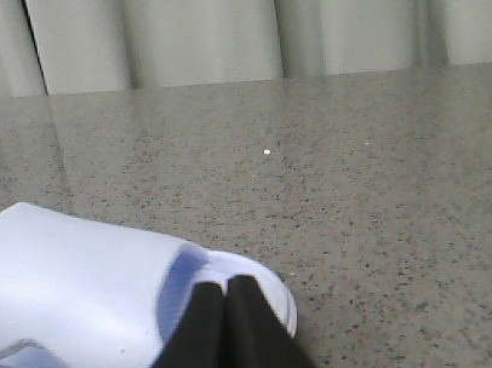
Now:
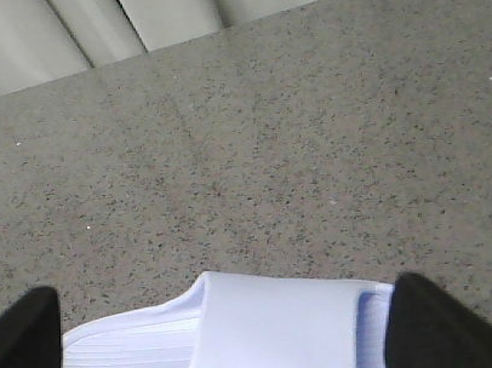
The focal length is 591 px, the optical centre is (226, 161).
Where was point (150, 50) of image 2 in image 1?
[51, 93]
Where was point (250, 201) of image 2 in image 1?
[103, 202]
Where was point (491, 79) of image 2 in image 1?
[367, 144]
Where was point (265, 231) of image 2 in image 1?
hidden
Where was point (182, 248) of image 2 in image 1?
hidden
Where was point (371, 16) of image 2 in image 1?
[271, 96]
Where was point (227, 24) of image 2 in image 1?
[135, 87]
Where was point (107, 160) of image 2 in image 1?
out of view
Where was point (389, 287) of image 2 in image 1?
[223, 256]
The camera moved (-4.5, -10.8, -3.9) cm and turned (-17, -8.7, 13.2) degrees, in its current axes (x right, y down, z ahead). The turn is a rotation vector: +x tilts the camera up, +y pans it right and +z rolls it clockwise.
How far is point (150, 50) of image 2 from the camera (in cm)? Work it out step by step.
Same point in image 1: (51, 93)
Lens distortion: small
Corrected for the turn = (51, 93) rotated by (17, 8.7, -13.2) degrees = (104, -55)
Disparity in y = -55 - 50 = -105 px
Pixels from centre = -55 - 161 = -216 px
Depth = (focal length * move down - pixels from centre * move ahead) / disparity = (591 * (-10.8) - (-216) * (-3.9)) / (-105) = (-6382.8 - 842.4) / (-105) = -7225.2 / (-105) = 68.8 cm
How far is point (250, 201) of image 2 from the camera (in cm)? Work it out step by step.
Same point in image 1: (103, 202)
Lens distortion: small
Corrected for the turn = (103, 202) rotated by (17, 8.7, -13.2) degrees = (185, 43)
Disparity in y = 43 - 201 = -158 px
Pixels from centre = 43 - 161 = -118 px
Depth = (focal length * move down - pixels from centre * move ahead) / disparity = (591 * (-10.8) - (-118) * (-3.9)) / (-158) = (-6382.8 - 460.2) / (-158) = -6843 / (-158) = 43.3 cm
